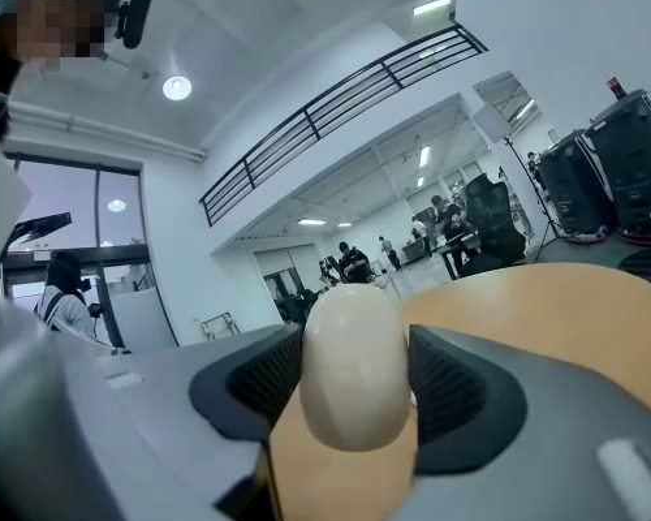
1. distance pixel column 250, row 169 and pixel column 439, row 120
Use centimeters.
Around 313.6 centimeters.
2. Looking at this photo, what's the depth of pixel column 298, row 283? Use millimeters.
It's roughly 5358 millimeters from the lens.
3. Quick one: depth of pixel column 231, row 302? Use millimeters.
Pixel column 231, row 302 sits about 3562 millimeters away.
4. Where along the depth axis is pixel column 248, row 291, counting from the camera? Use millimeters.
It's 3962 millimeters away.
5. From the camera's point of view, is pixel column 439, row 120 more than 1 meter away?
yes
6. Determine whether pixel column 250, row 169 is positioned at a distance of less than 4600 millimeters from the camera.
yes
